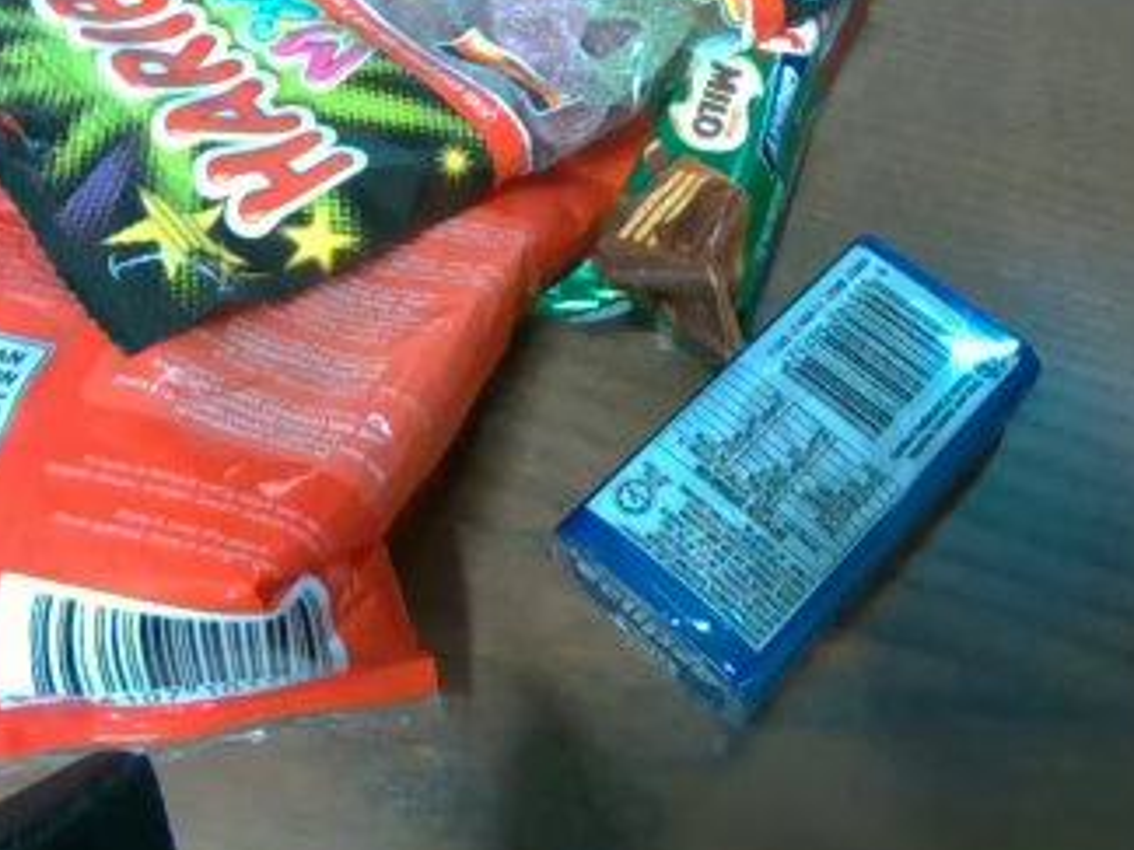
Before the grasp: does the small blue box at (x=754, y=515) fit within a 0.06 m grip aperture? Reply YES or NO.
YES.
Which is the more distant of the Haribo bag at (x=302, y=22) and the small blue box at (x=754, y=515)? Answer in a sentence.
Checking the Haribo bag at (x=302, y=22) against the small blue box at (x=754, y=515), the farther from the camera turns out to be the Haribo bag.
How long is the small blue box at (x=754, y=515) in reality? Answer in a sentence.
Tip to tip, the small blue box at (x=754, y=515) measures about 0.077 m.
